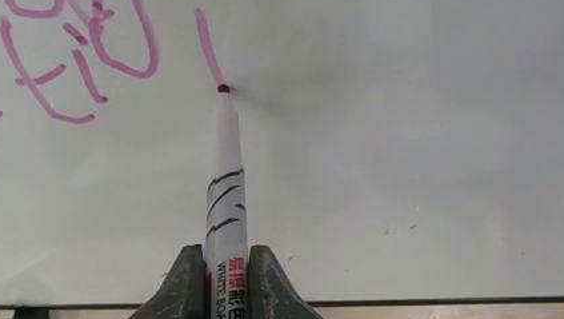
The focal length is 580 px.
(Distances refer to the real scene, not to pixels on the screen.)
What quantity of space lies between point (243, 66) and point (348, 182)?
0.067 m

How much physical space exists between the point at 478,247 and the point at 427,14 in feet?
0.423

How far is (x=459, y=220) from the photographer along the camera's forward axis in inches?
9.04

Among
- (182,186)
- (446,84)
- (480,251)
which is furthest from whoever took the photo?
(480,251)

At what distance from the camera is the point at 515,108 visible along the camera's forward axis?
17.8cm

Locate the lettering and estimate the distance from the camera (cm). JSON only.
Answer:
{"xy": [14, 56], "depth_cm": 16.5}

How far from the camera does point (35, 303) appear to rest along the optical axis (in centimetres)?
31.1

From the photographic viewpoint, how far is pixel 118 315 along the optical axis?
0.332 m

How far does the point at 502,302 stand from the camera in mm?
291

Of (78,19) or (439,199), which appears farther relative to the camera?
(439,199)

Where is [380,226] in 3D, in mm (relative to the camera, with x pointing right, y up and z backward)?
(39, -27, -234)

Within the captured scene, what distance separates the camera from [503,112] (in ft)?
0.589

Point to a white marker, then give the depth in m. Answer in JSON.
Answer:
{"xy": [223, 187], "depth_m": 0.142}

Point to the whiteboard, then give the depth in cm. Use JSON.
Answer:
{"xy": [483, 54], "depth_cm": 16.1}

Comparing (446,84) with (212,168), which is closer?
(212,168)

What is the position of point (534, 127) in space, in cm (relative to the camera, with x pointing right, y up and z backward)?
(7.8, 1.0, -18.4)

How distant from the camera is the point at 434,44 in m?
0.158

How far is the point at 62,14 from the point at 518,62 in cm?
12.5

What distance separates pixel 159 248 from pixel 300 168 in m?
0.088

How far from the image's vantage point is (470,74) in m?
0.167
